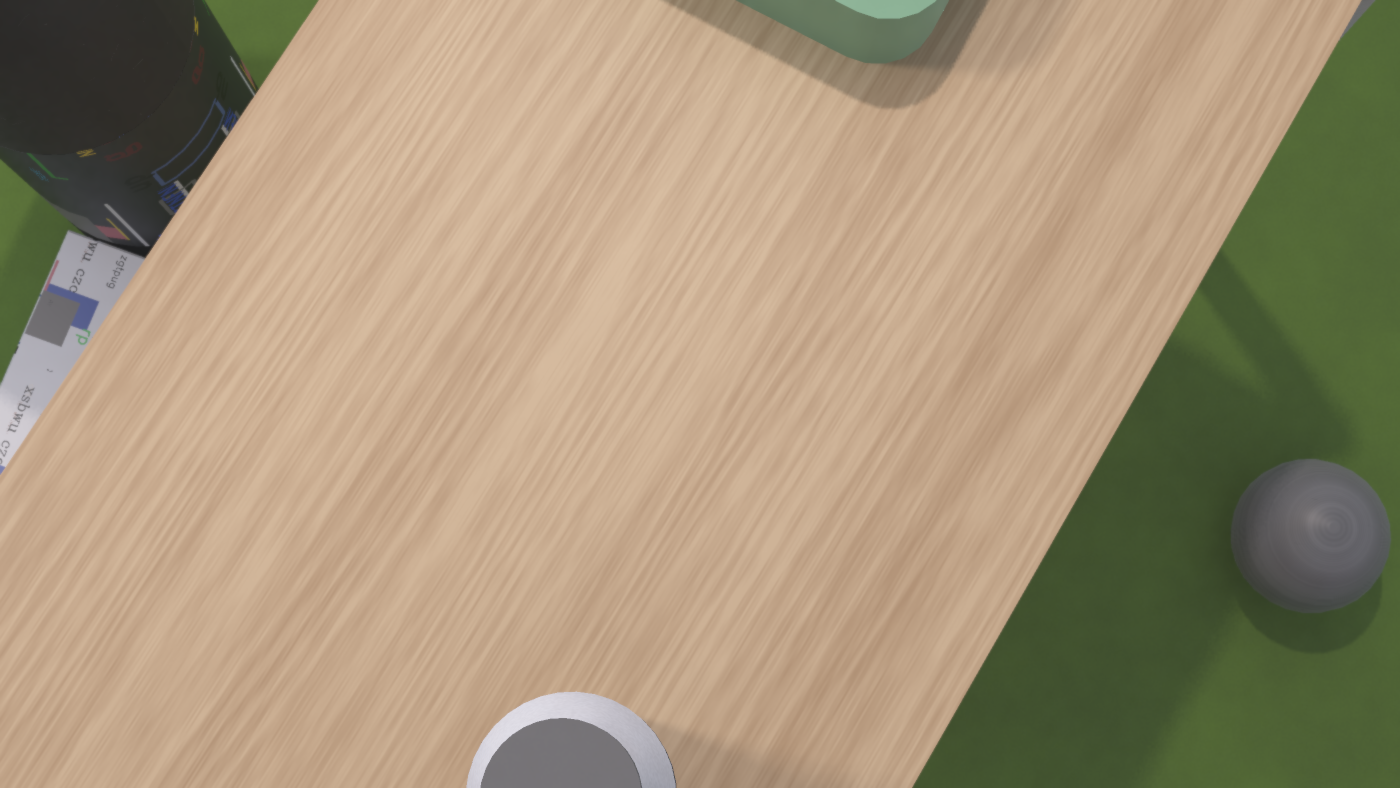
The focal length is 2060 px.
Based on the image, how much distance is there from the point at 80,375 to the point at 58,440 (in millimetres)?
17

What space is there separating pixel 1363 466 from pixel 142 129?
0.47 metres

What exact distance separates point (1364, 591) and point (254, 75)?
0.47 metres

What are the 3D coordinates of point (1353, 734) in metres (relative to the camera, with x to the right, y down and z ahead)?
(0.246, 0.128, 0.777)

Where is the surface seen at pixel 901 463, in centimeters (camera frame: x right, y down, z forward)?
(5.0, 1.7, 51.4)

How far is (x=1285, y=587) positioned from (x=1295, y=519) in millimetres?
26

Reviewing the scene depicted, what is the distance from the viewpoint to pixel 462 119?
1.735ft

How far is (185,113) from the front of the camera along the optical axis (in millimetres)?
677

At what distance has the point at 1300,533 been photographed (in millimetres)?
736

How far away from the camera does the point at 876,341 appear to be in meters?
0.52

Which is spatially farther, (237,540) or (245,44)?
(245,44)

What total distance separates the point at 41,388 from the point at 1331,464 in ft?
1.55

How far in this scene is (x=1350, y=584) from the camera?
740mm

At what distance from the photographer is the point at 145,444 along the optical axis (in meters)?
0.51

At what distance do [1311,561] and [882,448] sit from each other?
0.28 metres

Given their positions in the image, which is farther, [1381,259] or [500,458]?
[1381,259]

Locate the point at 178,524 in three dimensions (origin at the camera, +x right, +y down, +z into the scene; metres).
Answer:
(-0.129, 0.032, 0.509)

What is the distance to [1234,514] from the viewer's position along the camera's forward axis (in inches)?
30.11

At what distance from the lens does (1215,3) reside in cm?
53.7

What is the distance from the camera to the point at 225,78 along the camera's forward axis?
2.316 feet

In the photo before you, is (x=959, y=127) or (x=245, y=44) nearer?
(x=959, y=127)
